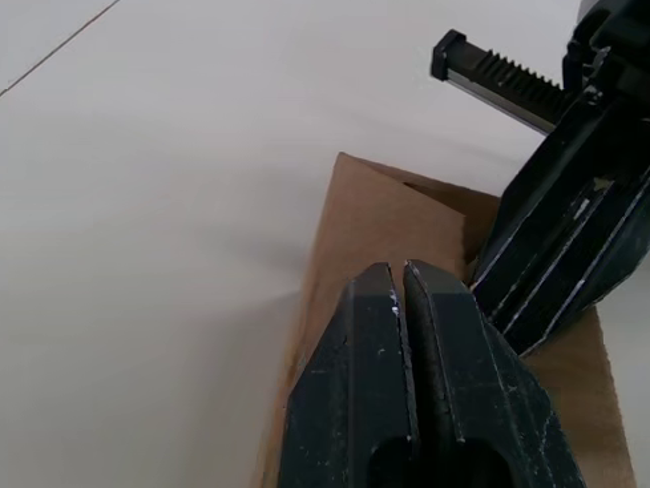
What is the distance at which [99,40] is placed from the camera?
0.989 feet

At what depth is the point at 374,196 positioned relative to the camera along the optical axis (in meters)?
0.124

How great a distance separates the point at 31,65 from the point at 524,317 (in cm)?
28.0

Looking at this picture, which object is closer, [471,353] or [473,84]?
[471,353]

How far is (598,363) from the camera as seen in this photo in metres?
0.105

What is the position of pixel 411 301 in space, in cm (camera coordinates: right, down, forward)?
(1.3, 0.9, 8.1)

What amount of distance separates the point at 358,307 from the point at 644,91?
96mm

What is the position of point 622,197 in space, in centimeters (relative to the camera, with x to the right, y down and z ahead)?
(6.7, -1.0, 11.3)

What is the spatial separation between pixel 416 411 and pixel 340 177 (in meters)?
0.078

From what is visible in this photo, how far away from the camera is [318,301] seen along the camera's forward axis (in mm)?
103

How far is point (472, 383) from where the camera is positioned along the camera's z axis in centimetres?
6.2

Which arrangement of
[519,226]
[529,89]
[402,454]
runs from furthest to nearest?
1. [529,89]
2. [519,226]
3. [402,454]

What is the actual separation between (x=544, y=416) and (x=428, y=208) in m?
0.070

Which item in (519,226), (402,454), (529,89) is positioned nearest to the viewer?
(402,454)

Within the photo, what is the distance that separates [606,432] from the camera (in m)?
0.097

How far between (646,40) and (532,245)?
0.056m

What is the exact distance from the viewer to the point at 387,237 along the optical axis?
114 mm

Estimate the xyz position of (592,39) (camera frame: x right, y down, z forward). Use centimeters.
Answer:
(6.6, -5.1, 12.5)

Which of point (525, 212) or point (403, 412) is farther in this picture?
point (525, 212)

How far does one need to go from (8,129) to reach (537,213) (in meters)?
0.233

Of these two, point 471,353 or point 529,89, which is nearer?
point 471,353

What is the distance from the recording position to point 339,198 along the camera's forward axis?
0.408ft

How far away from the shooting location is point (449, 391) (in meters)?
0.061
